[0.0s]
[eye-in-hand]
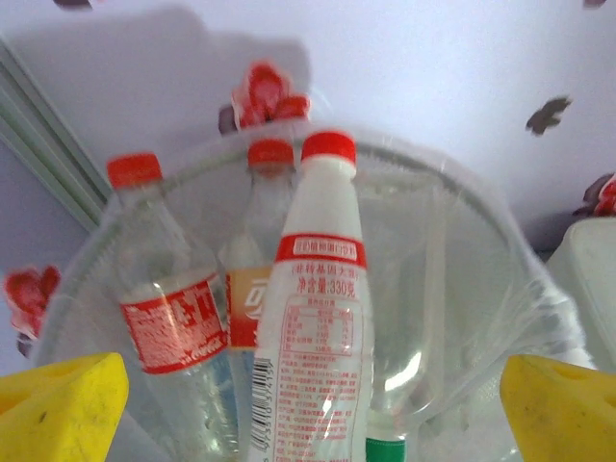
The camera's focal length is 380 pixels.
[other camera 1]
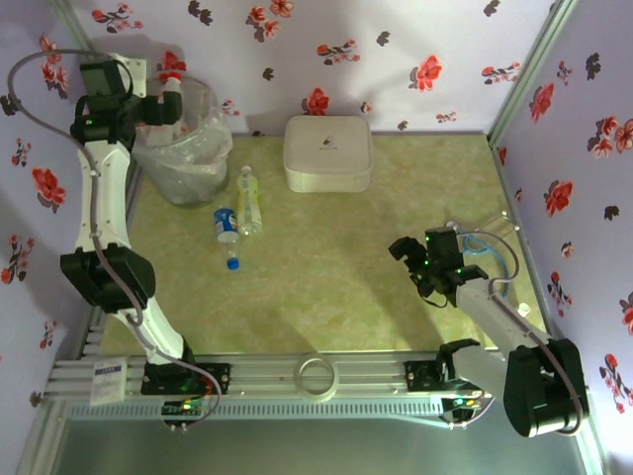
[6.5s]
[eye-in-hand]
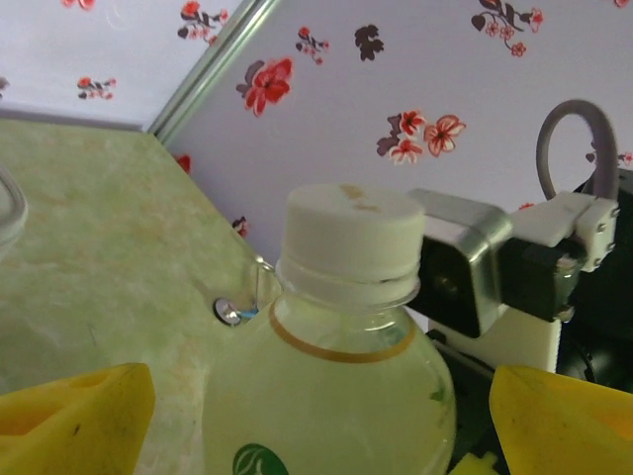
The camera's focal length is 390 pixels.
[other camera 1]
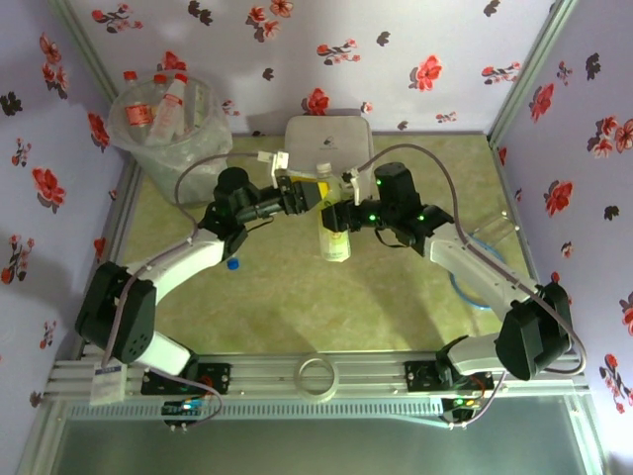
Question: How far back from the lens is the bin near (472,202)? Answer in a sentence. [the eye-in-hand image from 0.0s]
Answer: It's 22 centimetres away.

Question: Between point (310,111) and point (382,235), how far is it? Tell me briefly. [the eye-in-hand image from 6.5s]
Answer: About 66 centimetres apart.

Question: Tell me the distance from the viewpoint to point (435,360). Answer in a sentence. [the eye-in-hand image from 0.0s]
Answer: I'd estimate 20 centimetres.

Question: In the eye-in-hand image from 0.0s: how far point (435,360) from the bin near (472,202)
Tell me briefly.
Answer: 9 centimetres

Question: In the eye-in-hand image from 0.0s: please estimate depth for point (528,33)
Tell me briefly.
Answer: 29 centimetres, roughly.

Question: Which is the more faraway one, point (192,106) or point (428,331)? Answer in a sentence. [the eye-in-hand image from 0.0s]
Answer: Point (192,106) is more distant.

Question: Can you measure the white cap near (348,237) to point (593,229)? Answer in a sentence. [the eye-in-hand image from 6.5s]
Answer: I get 9 centimetres.

